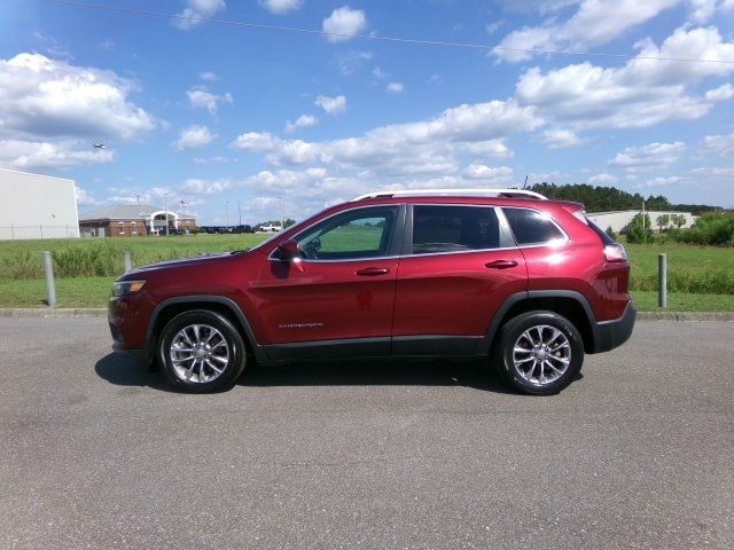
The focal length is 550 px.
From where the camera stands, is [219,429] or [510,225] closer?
[219,429]

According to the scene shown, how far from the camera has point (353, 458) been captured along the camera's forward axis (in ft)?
12.1

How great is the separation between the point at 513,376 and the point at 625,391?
3.64ft

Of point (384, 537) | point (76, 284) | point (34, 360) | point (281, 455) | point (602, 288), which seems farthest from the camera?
point (76, 284)

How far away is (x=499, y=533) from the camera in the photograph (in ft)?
9.27

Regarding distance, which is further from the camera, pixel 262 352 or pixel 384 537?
pixel 262 352

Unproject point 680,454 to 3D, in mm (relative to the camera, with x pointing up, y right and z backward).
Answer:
(-1218, 2128, -3721)

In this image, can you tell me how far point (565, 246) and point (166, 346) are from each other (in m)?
3.75

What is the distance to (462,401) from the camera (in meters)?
4.81

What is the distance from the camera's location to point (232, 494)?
3248 mm

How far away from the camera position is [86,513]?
3.04 m

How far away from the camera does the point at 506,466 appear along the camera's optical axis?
3559 millimetres

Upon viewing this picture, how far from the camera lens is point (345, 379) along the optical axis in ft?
18.0

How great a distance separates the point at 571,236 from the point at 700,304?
6.44 metres

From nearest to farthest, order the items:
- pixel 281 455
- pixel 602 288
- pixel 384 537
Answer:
pixel 384 537, pixel 281 455, pixel 602 288

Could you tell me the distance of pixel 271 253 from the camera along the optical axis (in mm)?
4977

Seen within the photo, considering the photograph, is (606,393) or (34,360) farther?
(34,360)

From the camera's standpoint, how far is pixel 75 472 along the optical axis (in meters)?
3.52

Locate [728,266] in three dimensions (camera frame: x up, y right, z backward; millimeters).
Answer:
(331, 13908, -21078)

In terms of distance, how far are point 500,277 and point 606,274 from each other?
3.22 ft

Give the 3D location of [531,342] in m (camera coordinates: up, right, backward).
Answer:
(-0.61, 1.49, -4.98)

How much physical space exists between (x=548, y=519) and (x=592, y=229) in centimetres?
299

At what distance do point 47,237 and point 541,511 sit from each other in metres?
80.5
